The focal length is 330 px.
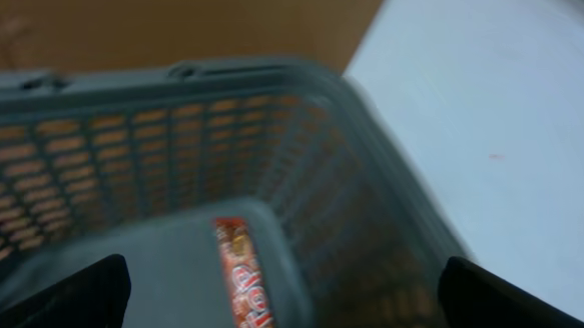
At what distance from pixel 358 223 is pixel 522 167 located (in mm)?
320

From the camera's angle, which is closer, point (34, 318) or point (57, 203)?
point (34, 318)

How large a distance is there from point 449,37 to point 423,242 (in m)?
0.40

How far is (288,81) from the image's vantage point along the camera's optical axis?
361 millimetres

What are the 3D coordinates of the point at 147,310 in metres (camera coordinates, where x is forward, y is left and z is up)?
(0.391, 0.176, -0.179)

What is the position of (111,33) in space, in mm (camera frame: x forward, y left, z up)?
(410, 234, 170)

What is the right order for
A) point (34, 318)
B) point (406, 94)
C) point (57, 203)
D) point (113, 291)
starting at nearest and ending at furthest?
point (34, 318) < point (113, 291) < point (57, 203) < point (406, 94)

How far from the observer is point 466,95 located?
539 millimetres

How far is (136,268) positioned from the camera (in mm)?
412

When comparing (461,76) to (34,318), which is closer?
(34,318)

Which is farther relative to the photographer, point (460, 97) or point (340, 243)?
point (460, 97)

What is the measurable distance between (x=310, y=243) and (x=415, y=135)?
0.34 metres

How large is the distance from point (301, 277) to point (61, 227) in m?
0.32

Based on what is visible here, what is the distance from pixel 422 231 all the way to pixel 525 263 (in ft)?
1.24

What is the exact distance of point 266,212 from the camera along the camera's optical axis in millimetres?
515

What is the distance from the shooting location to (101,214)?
38.5cm

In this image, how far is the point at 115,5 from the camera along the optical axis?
38.4 cm

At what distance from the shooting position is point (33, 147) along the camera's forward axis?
267mm

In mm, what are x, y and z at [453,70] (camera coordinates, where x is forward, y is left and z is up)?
(546, -269, 157)

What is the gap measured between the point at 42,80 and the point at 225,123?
0.17 meters

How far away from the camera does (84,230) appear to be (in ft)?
1.29

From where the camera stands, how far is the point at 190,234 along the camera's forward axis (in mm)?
458

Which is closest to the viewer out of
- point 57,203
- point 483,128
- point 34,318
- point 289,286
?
point 34,318
